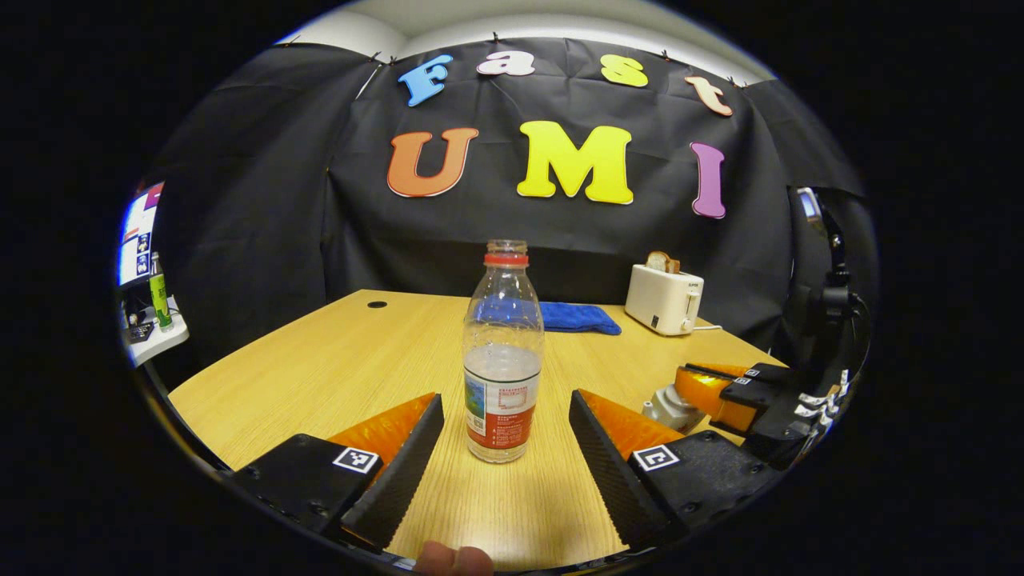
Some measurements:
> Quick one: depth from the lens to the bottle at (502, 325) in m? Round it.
0.15 m.
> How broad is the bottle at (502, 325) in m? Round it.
0.05 m.
